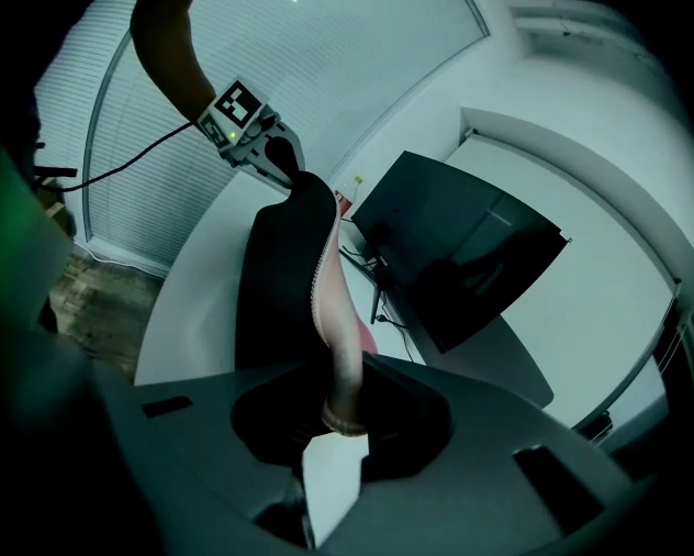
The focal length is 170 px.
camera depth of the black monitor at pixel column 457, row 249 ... 35.0 cm.
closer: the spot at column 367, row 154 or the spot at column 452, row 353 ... The spot at column 452, row 353.
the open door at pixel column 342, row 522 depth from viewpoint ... Not in this picture.
